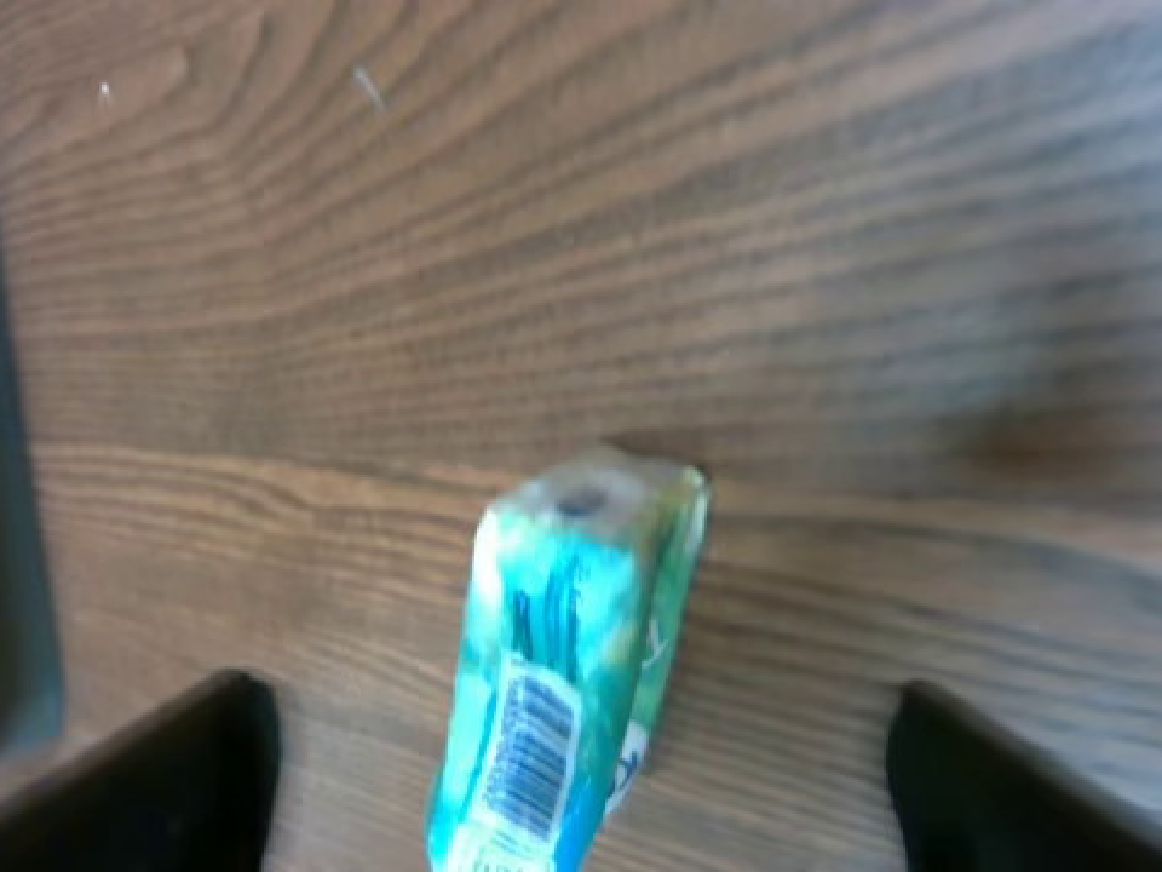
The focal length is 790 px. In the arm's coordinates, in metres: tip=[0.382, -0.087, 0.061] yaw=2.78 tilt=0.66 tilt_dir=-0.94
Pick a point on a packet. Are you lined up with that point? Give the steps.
Packet: at (587, 548)
Going straight down, the gripper lands at: (766, 579)
Error right in the image ≈ -0.012 m
Error up in the image ≈ 0.015 m
Image right, in the arm's axes = (cos(yaw), sin(yaw)) = (cos(2.78), sin(2.78)) = (-0.935, 0.354)
Image up, in the arm's axes = (-sin(yaw), cos(yaw)) = (-0.354, -0.935)
Move = error right · image right + error up · image up = -0.012 · (-0.935, 0.354) + 0.015 · (-0.354, -0.935) = (0.006, -0.018) m
New position = tip + move = (0.382, -0.087) + (0.006, -0.018) = (0.388, -0.105) m
Length of the move = √(0.006² + (-0.018)²) = 0.019 m
Lined up (within 0.02 m)? 0.019 < 0.02, so yes
